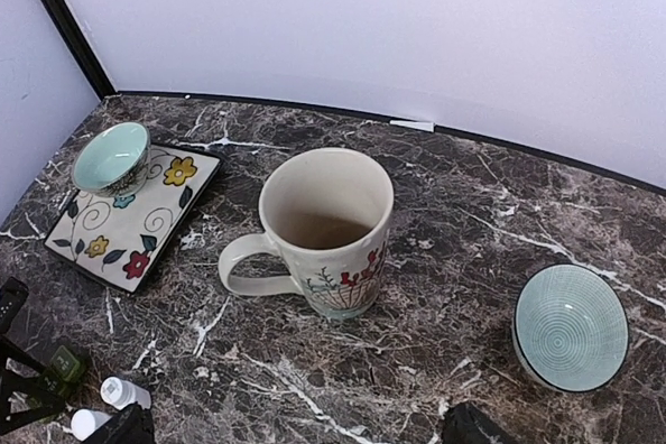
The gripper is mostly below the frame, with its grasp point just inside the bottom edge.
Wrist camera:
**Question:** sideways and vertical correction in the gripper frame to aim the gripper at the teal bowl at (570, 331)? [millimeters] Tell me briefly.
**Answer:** You'd move 241 mm right and 108 mm down.

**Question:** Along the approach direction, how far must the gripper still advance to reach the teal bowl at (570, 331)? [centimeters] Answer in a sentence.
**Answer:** To be level with the teal bowl at (570, 331), the gripper must still advance 14.9 cm.

